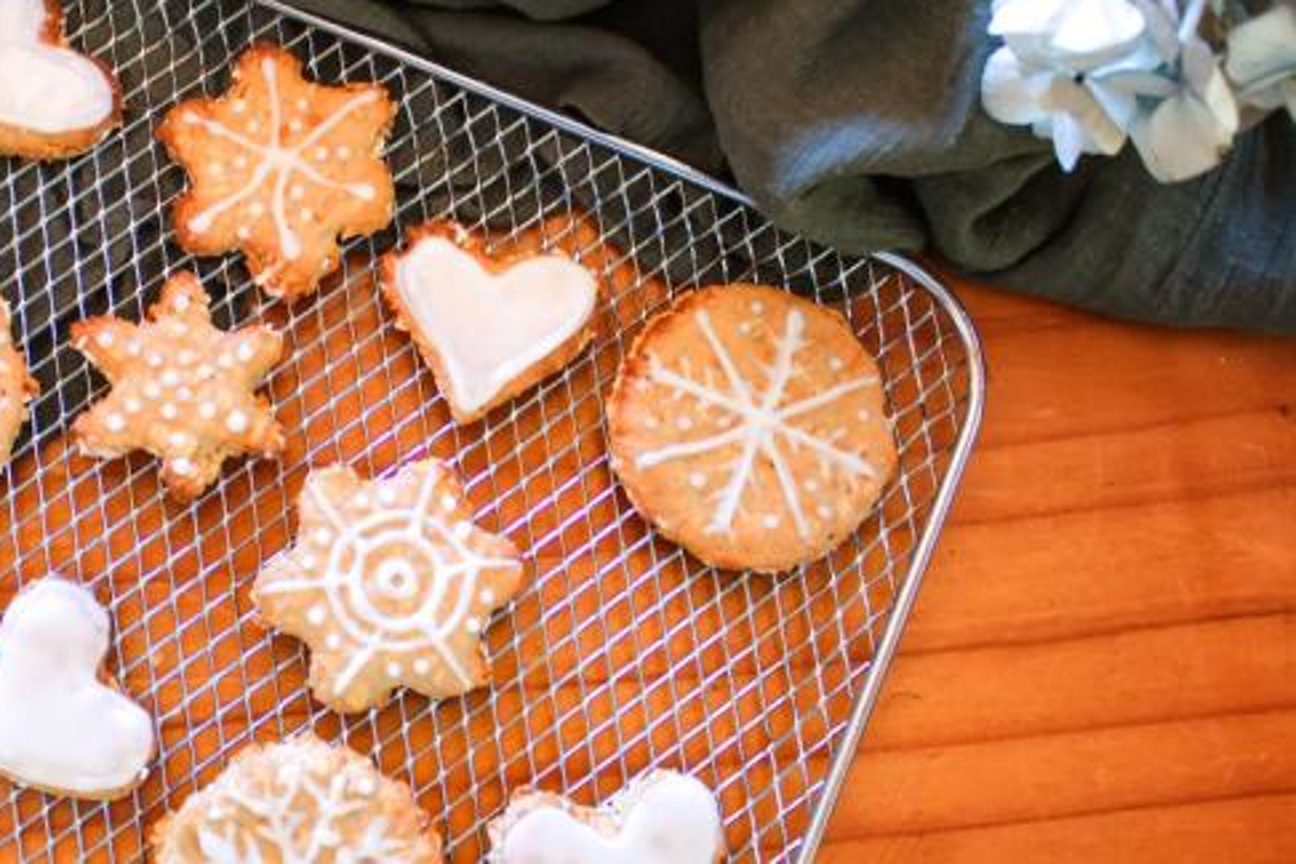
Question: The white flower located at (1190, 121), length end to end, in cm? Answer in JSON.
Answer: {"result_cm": 2.8}

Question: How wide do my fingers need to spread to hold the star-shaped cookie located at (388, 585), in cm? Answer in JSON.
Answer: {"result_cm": 5.8}

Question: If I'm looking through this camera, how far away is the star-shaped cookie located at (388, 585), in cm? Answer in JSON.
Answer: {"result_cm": 65.0}

